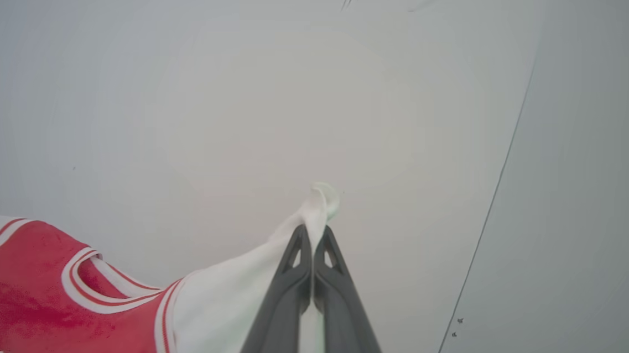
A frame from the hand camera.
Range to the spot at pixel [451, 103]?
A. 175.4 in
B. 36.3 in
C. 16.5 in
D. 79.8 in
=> C.
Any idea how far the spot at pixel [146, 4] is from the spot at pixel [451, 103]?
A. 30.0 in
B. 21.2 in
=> B.
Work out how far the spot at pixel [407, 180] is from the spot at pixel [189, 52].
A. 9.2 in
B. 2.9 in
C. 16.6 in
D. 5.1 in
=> C.
